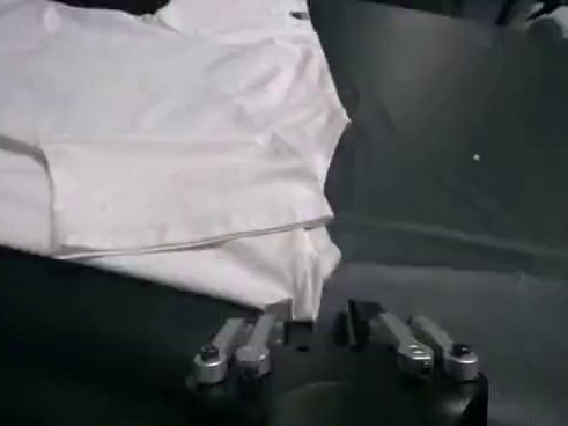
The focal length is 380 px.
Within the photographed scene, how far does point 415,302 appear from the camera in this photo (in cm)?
22.7

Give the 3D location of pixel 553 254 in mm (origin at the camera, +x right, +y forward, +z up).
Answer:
(195, 259, -30)

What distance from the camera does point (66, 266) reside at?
0.732ft

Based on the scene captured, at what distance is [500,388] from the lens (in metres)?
0.20

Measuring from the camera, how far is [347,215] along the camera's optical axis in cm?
26.8

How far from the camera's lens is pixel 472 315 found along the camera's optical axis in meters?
0.23

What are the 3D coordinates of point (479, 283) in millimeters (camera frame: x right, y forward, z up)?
(129, 240, -46)

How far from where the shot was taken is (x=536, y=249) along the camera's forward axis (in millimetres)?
261

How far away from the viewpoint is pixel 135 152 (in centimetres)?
26.1

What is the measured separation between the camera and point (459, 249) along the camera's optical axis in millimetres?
257

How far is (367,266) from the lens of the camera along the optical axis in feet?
0.79

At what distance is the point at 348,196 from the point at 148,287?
0.15 meters

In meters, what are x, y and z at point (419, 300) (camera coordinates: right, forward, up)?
(0.084, 0.229, -0.054)
